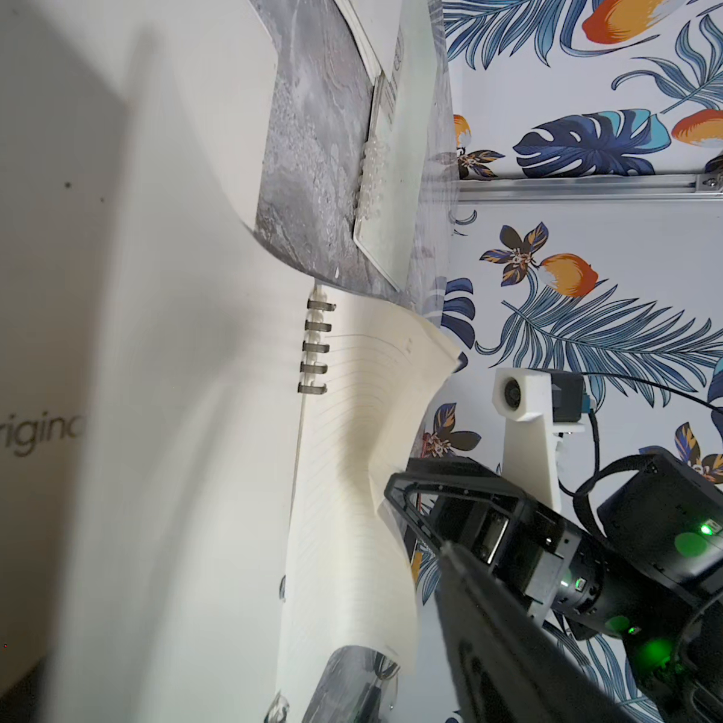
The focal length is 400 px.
- finger-to-white page at 169,626 gap: 6.9 centimetres
